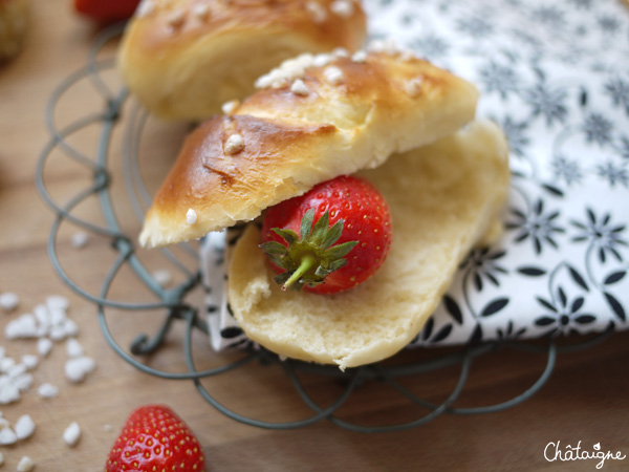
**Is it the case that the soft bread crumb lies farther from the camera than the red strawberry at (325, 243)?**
yes

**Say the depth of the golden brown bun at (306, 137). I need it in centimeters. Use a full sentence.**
The distance from the camera to the golden brown bun at (306, 137) comes out to 23.9 centimetres.

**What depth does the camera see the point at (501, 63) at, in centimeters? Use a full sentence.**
Along the camera's viewing axis, the point at (501, 63) is 31.9 centimetres out.

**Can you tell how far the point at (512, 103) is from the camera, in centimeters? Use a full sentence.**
In camera coordinates, the point at (512, 103) has a depth of 30.8 centimetres.

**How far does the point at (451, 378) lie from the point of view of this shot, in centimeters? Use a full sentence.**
The point at (451, 378) lies at roughly 26.7 centimetres from the camera.

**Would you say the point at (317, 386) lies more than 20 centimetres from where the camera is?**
yes

